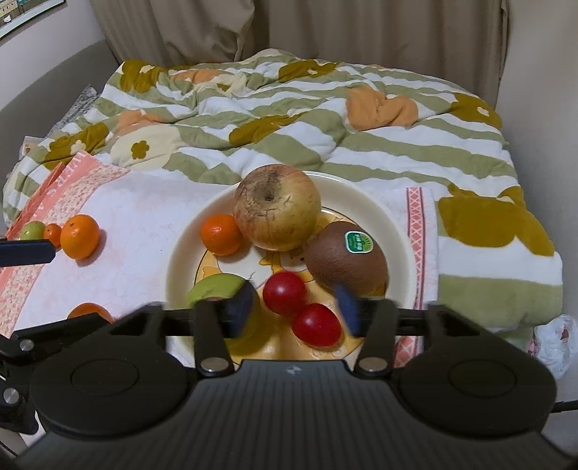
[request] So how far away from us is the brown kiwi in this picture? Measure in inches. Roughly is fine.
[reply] 7 inches
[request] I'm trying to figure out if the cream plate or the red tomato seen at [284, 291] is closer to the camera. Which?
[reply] The red tomato
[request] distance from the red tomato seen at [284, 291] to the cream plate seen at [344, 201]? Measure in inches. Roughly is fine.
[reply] 5 inches
